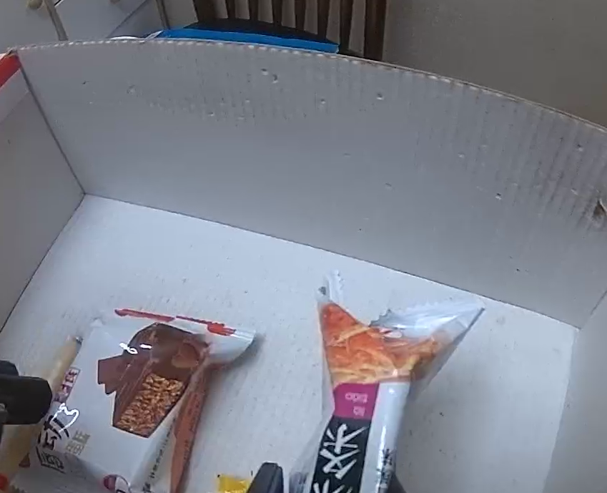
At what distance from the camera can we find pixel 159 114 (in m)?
0.215

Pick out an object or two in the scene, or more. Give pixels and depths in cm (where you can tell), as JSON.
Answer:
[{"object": "white noodle-snack packet", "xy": [345, 459], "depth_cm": 10.4}, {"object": "small yellow snack", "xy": [232, 488]}, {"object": "beige sausage stick", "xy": [61, 363]}, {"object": "chocolate wafer packet", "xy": [154, 395], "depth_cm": 18.1}]

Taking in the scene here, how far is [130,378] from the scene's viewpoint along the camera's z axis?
186mm

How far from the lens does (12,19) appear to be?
66.8cm

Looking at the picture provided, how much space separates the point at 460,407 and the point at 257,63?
0.151 metres

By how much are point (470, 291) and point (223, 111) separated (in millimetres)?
129

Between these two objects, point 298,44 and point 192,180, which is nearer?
point 192,180

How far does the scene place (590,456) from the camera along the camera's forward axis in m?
0.139

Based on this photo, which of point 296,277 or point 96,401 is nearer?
point 96,401

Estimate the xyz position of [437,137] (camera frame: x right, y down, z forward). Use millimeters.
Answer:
(44, -38, 174)

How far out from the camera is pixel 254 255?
24.9 cm

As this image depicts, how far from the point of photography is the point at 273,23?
3.201 ft

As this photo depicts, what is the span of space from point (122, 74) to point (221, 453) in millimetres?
158

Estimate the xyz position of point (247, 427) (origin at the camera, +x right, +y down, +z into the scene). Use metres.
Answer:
(-0.022, 0.070, 0.199)

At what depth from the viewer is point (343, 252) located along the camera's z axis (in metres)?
0.241

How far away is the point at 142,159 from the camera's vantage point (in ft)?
0.798

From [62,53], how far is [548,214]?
0.203 metres

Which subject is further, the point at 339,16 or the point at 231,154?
the point at 339,16
